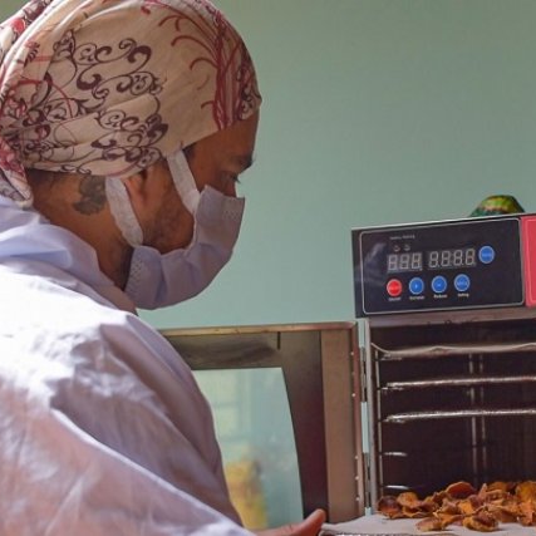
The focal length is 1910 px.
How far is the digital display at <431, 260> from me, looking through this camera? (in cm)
221.3cm
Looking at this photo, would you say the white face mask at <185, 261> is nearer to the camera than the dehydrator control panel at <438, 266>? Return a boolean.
true
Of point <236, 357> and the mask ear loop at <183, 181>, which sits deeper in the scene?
point <236, 357>
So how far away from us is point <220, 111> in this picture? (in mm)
1680mm
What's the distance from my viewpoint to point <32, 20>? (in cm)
163.9cm
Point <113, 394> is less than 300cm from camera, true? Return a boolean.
true
